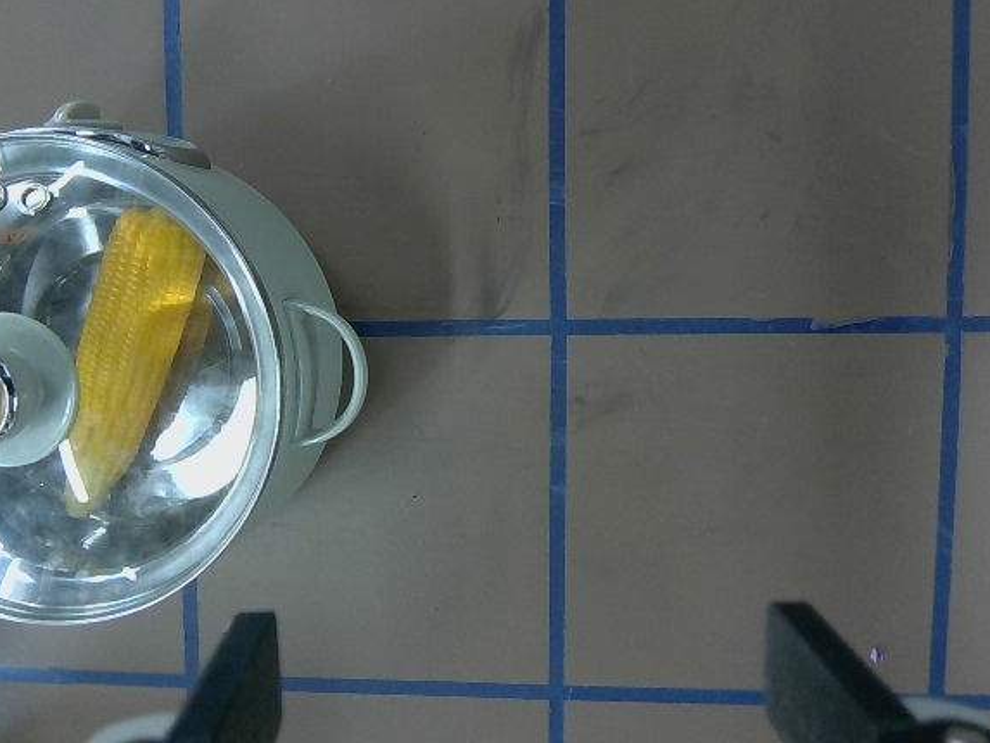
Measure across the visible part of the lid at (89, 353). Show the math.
Real span ≈ 24.1 cm
Endpoints: (89, 130), (89, 619)
Span in pixels = 619 − 130 = 489 px
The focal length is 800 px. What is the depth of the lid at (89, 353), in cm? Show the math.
Depth = focal length × real span ÷ span in pixels = 800 × 24.1 ÷ 489 = 39.4 cm
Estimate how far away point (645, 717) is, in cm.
51.4
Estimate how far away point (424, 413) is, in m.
0.510
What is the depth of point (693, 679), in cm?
51.0
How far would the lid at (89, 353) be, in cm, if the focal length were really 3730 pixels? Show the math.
Depth = focal length × real span ÷ span in pixels = 3730 × 24.1 ÷ 489 = 183.8 cm
